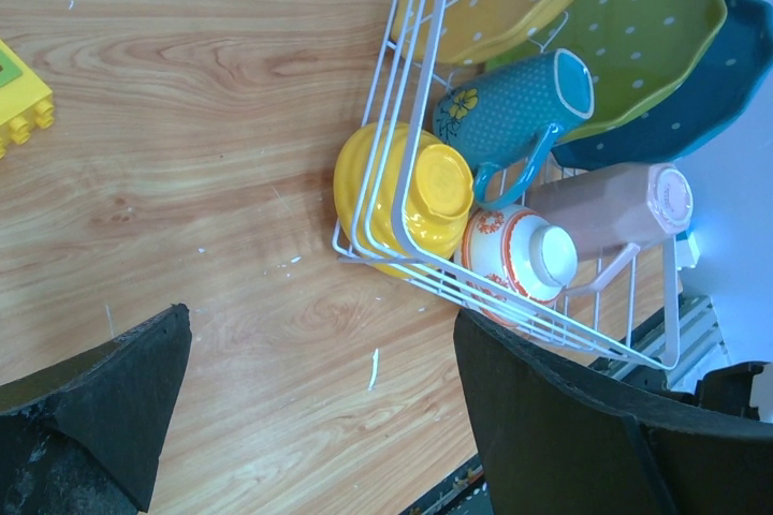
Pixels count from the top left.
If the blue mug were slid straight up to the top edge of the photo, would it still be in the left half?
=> No
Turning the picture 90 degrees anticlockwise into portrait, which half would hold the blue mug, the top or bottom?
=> Top
